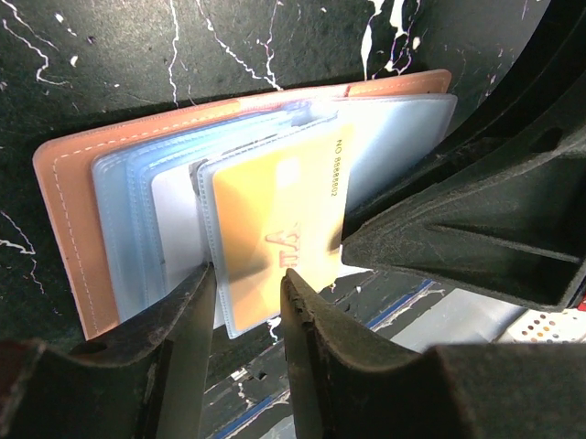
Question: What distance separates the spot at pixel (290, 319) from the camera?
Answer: 0.108 metres

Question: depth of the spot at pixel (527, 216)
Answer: 0.148 metres

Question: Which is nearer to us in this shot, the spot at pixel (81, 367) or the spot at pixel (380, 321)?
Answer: The spot at pixel (81, 367)

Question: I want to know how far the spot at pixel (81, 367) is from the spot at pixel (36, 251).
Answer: 0.085 metres

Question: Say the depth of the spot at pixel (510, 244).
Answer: 0.148 metres

